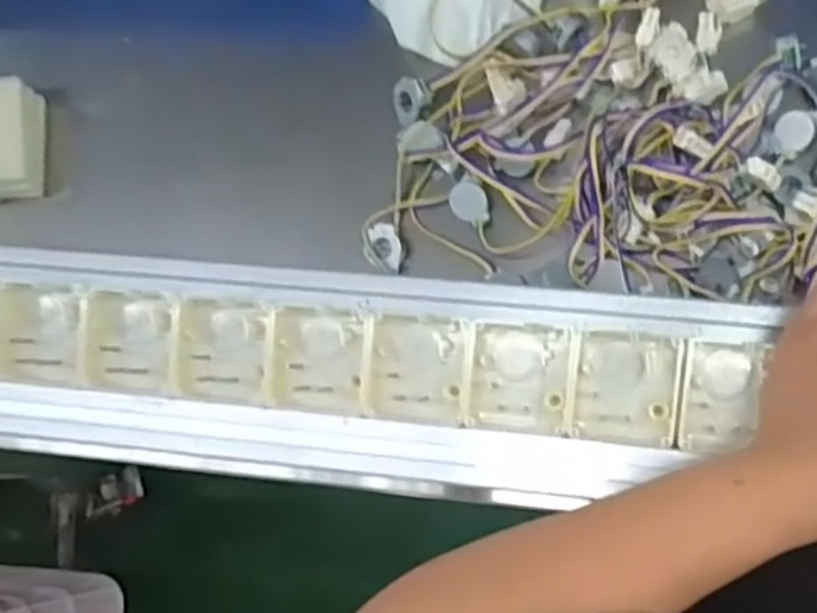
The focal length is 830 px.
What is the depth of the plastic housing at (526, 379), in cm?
40.0
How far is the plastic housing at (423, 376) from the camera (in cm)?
40.9
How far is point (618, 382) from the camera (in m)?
0.387
